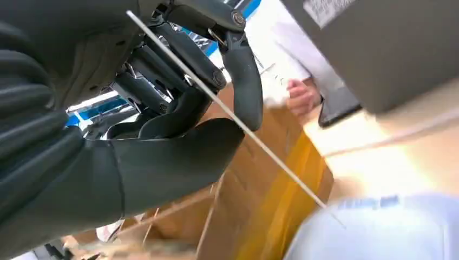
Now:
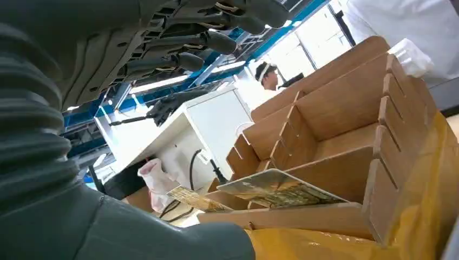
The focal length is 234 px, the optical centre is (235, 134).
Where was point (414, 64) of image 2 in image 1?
[271, 99]
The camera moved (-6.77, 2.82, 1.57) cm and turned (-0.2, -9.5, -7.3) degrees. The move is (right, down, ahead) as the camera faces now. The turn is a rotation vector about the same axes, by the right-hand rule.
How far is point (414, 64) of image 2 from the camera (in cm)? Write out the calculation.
Match in image 1: (271, 99)
Lens distortion: small
Corrected for the turn = (271, 99) rotated by (0.2, 9.5, 7.3) degrees = (317, 104)
Shift in x = 317 - 414 = -97 px
Pixels from centre = 317 - 235 = 82 px
Depth = (focal length * move right - pixels from centre * move ahead) / shift = (234 * (-6.77) - 82 * 1.57) / (-97) = (-1584.18 - 128.74) / (-97) = -1712.92 / (-97) = 17.7 cm
